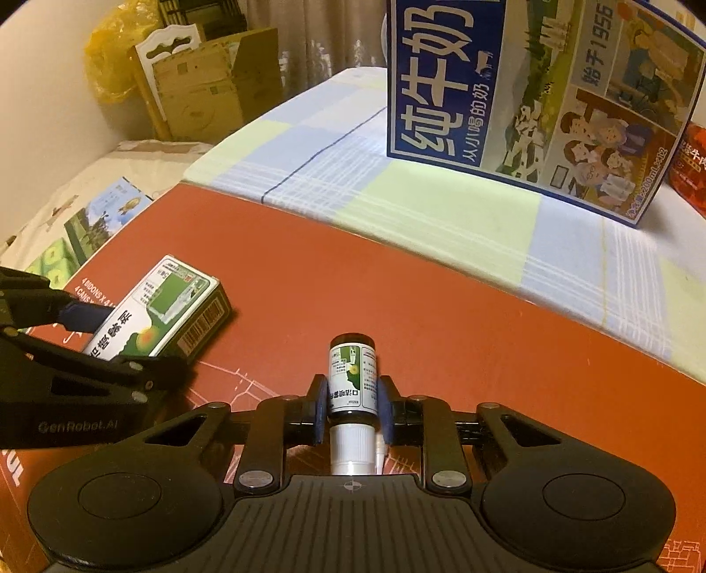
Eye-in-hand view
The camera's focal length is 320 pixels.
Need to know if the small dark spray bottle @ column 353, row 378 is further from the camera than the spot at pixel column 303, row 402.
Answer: Yes.
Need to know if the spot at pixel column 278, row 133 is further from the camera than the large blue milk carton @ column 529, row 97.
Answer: Yes.
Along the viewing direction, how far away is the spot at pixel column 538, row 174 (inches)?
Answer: 10 in.
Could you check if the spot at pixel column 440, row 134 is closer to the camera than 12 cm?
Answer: No.
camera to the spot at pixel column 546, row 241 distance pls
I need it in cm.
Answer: 23 cm.
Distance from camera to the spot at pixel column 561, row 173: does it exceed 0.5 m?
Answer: No.
